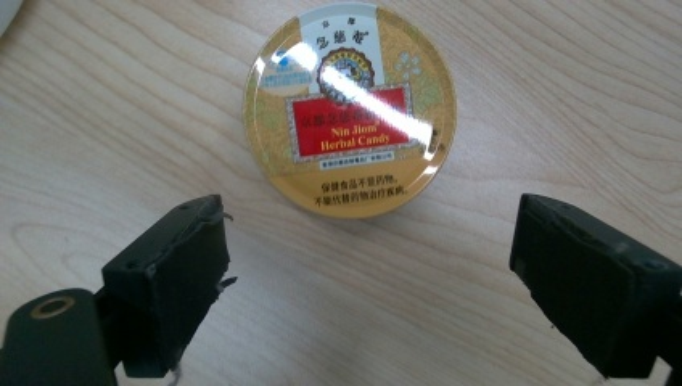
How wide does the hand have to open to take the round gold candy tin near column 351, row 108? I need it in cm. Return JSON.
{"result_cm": 6.8}

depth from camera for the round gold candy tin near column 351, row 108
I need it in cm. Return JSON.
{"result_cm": 11.2}

